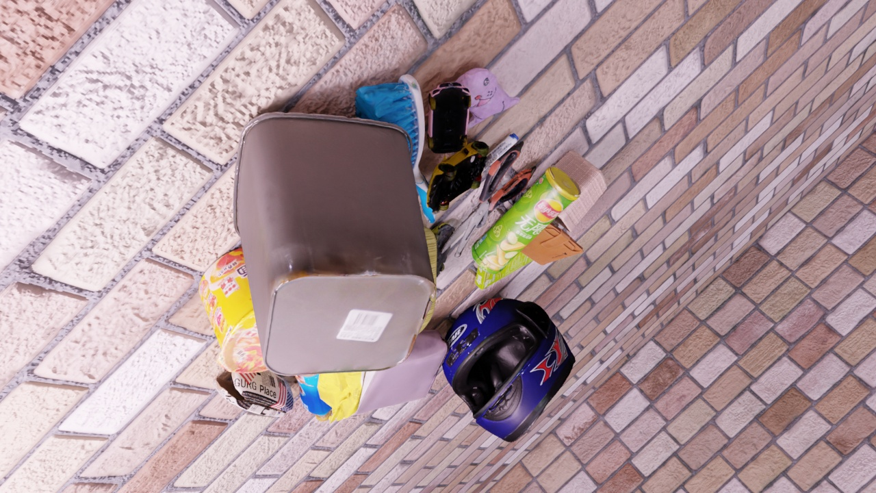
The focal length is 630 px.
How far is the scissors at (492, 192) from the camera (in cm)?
103.7
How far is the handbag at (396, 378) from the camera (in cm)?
118.0
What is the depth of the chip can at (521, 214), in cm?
109.6
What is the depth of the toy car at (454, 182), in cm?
89.7
